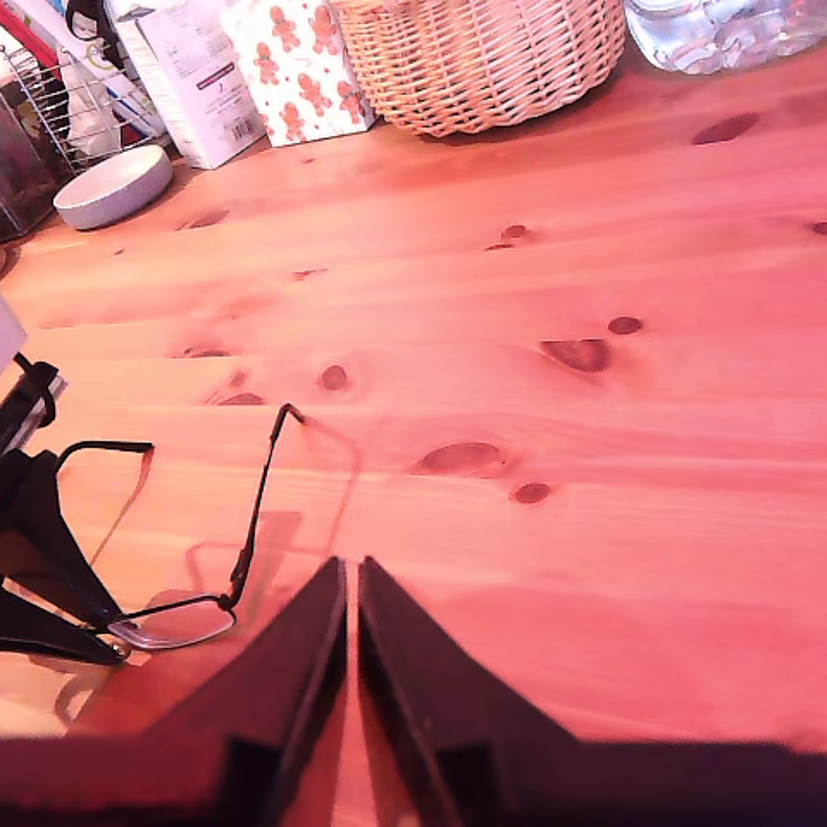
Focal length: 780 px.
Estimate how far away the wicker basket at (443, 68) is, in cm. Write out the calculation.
Actual size ≈ 19.4 cm
Edge pixels: (355, 68), (612, 68)
Size in the image = 612 − 355 = 257 px
Depth = focal length × actual size ÷ size in the image = 780 × 19.4 ÷ 257 = 58.9 cm
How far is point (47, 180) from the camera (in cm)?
91.4
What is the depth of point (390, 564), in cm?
31.1
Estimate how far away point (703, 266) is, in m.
0.383
